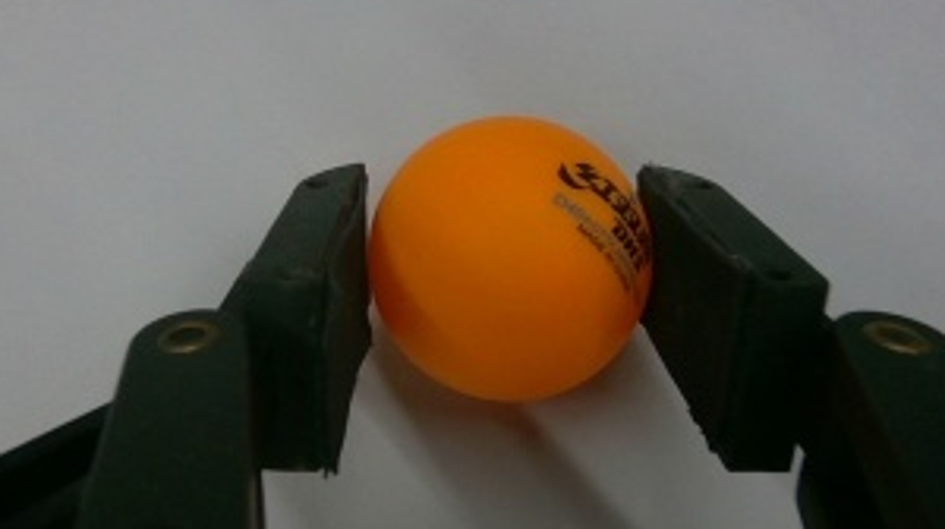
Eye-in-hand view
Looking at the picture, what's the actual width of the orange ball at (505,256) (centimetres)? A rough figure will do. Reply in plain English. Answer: For the orange ball at (505,256), the width is 3cm.
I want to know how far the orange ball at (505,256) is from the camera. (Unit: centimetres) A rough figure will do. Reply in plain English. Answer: In this image, the depth of the orange ball at (505,256) is roughly 7cm.
